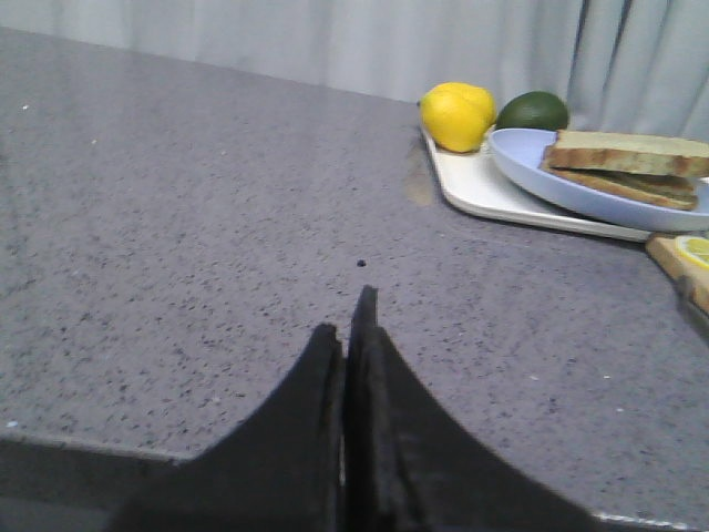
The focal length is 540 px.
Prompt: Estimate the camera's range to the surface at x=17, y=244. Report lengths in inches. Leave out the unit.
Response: 12.3

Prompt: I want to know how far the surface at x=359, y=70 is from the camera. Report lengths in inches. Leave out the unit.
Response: 29.8

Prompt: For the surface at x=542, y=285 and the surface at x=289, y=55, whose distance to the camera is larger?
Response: surface at x=289, y=55

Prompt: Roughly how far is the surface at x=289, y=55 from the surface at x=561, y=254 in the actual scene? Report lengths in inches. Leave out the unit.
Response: 19.1

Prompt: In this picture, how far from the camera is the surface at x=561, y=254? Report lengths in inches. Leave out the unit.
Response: 16.6

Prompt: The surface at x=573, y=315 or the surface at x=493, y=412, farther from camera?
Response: surface at x=573, y=315

